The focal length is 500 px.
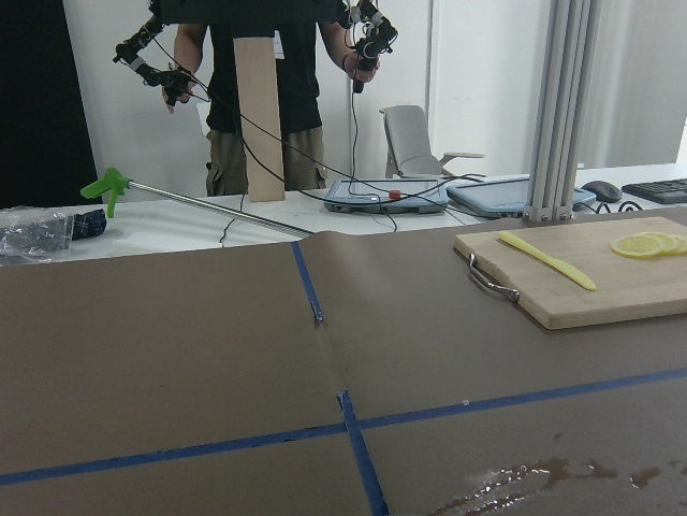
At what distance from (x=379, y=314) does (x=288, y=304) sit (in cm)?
10.1

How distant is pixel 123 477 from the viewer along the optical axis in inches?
12.87

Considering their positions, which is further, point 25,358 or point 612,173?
point 612,173

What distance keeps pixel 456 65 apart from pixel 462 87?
0.387ft

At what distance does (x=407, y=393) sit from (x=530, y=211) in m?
0.466

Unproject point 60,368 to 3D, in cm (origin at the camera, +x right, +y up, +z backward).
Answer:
(-25.3, -9.6, -44.4)

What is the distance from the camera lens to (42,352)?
18.46 inches

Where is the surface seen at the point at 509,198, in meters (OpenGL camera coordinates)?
(0.385, 0.146, -1.164)

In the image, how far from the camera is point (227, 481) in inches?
12.70

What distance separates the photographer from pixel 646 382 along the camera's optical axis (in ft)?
1.330

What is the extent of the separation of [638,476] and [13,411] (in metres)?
0.455

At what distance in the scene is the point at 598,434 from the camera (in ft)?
1.154

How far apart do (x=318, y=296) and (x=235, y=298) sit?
93mm

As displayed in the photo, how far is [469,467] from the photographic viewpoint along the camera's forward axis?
1.076 feet

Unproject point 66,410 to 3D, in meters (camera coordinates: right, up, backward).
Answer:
(-0.218, -0.117, -0.391)

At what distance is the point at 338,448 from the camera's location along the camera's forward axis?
1.136 ft

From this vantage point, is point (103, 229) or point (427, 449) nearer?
point (427, 449)

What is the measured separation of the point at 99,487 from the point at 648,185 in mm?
1406

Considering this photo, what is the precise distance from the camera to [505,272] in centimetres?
56.7

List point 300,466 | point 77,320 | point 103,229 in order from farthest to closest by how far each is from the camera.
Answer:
point 103,229 → point 77,320 → point 300,466

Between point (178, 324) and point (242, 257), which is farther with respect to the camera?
point (242, 257)

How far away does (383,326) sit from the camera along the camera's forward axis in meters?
0.497

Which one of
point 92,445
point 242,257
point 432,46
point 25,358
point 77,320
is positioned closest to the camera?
point 92,445
